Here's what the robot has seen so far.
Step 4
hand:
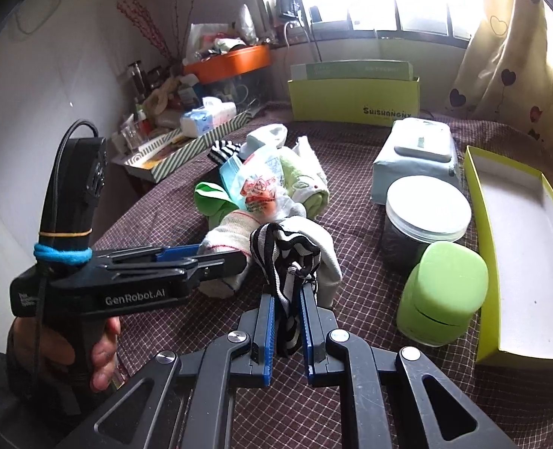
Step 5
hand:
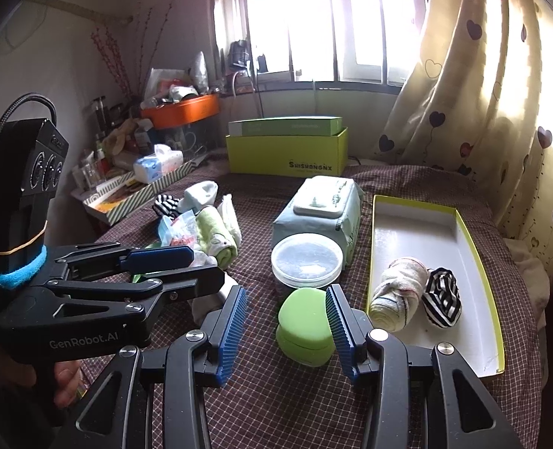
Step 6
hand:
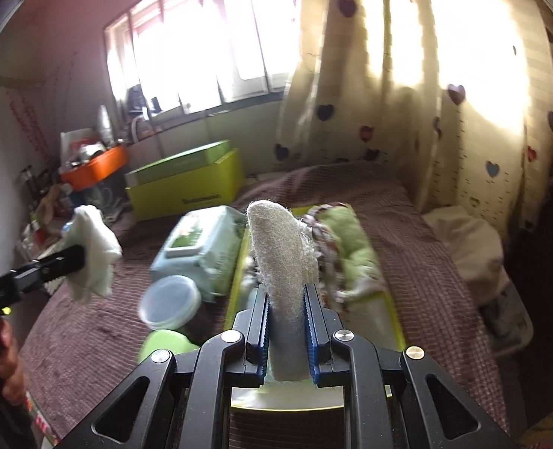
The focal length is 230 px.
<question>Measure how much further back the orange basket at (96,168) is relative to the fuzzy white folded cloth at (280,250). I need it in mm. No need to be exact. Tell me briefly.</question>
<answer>459 mm more distance.</answer>
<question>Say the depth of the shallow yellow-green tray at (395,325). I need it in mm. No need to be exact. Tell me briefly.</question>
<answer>Depth: 168 mm.</answer>
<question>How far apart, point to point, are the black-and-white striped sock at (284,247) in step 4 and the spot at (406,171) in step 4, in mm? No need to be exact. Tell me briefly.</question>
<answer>About 151 mm, straight-line.</answer>
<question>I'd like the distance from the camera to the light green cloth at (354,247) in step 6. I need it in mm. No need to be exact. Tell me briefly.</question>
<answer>Looks like 216 mm.</answer>
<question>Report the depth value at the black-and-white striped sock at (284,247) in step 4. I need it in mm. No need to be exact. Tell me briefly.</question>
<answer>It's 121 mm away.</answer>
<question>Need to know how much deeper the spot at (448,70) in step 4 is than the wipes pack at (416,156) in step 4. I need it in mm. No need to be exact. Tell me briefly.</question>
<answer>Approximately 166 mm.</answer>
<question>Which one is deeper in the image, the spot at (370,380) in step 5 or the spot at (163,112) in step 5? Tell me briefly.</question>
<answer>The spot at (163,112) in step 5 is further.</answer>
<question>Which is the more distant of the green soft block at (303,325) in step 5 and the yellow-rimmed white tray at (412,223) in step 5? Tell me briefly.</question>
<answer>The yellow-rimmed white tray is farther.</answer>
